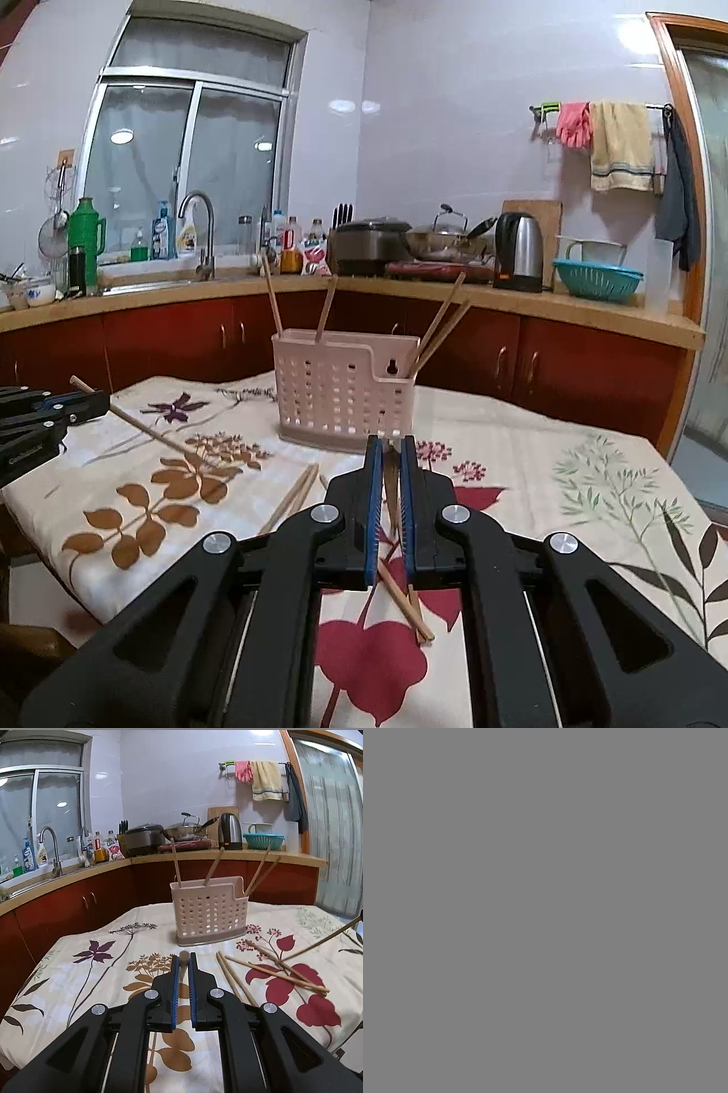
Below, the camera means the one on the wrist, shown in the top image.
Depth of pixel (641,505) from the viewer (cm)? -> 28.3 cm or so.
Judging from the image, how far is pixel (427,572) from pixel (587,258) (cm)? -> ~110.4 cm
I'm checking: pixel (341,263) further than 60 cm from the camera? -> yes
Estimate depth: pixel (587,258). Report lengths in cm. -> Approximately 86.5 cm.
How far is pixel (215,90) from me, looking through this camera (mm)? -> The camera is 1259 mm from pixel (215,90).
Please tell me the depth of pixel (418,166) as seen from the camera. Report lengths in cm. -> Somewhere near 149.1 cm.
